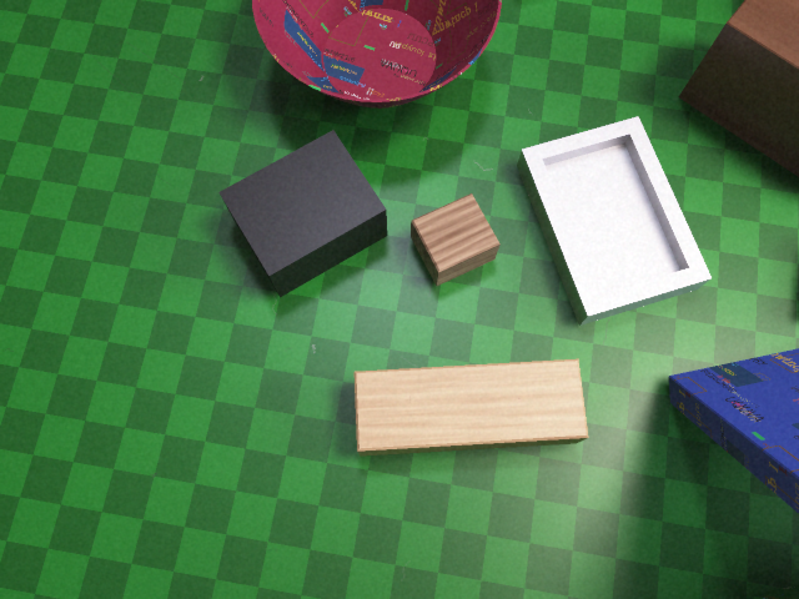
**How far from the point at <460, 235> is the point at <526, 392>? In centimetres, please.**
~6.6 cm

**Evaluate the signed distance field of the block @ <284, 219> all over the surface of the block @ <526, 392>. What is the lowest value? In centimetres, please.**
~4.6 cm

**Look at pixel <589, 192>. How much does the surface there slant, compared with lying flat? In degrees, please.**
~0 deg

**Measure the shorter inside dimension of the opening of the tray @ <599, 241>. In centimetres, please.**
~3.8 cm

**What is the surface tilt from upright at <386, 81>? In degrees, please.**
~90 deg

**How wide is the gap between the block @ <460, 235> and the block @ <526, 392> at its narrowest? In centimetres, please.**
~3.7 cm

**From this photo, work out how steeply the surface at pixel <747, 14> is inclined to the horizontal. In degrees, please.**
~0 deg

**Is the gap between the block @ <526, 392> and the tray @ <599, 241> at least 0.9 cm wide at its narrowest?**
yes

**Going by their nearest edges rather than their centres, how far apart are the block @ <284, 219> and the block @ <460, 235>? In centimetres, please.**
~1.0 cm

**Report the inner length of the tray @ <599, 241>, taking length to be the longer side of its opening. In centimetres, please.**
~6.1 cm

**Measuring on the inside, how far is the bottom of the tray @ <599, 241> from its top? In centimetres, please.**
~0.8 cm

